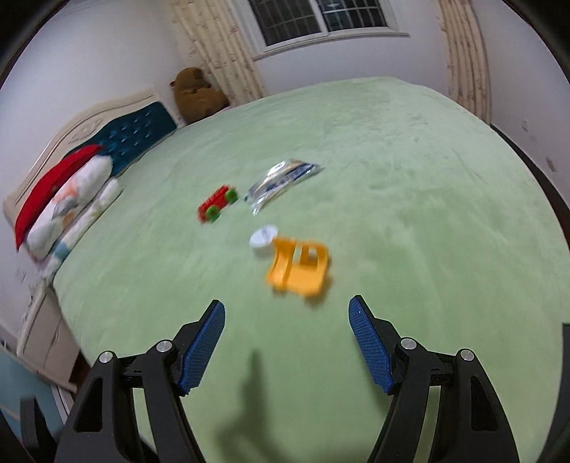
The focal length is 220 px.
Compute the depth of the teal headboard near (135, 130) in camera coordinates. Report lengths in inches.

It's 52.2 in away.

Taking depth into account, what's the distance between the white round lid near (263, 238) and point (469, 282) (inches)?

approx 7.6 in

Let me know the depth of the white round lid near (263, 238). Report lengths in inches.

The camera is 8.5 in from the white round lid near (263, 238).

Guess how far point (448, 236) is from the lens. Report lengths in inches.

Maybe 6.3 in.

